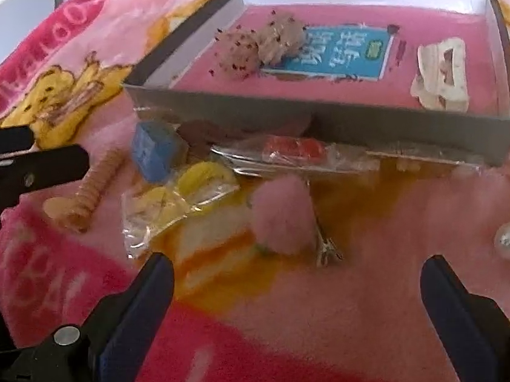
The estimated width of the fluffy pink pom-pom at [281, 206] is 32 mm.
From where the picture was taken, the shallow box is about 348 mm away.
